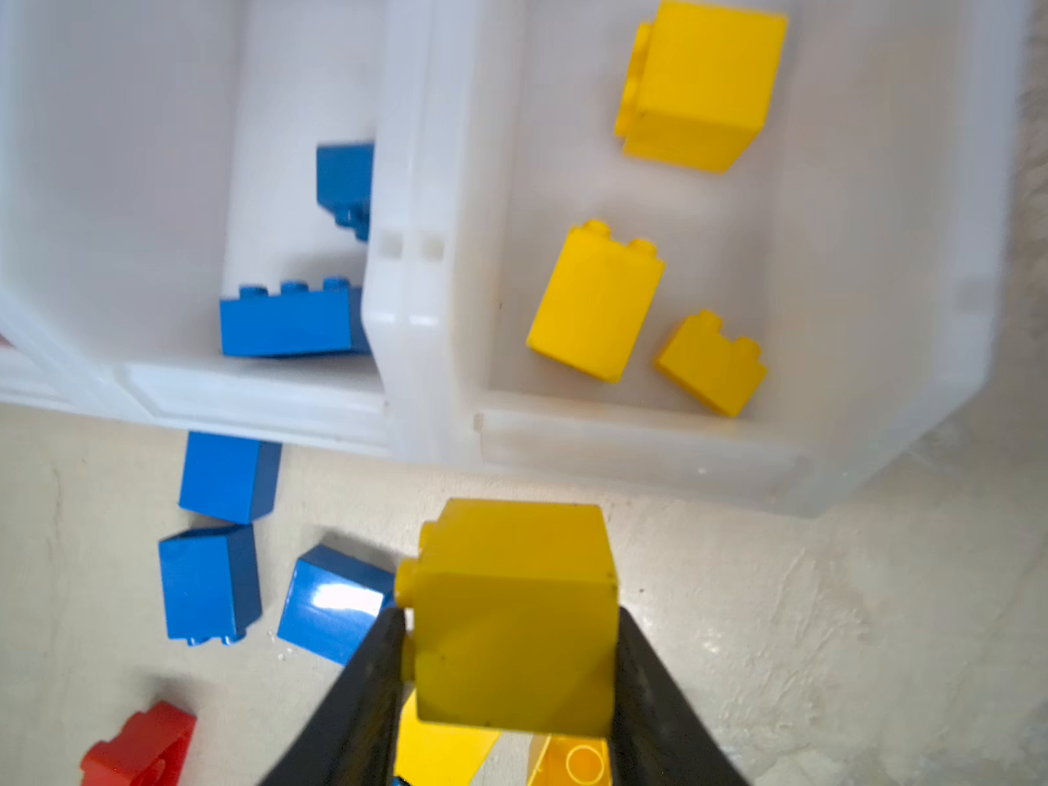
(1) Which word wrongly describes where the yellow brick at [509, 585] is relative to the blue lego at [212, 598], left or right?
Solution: left
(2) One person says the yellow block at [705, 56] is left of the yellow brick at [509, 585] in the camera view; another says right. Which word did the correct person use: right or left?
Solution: right
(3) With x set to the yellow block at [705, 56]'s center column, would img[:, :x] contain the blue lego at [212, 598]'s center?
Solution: yes
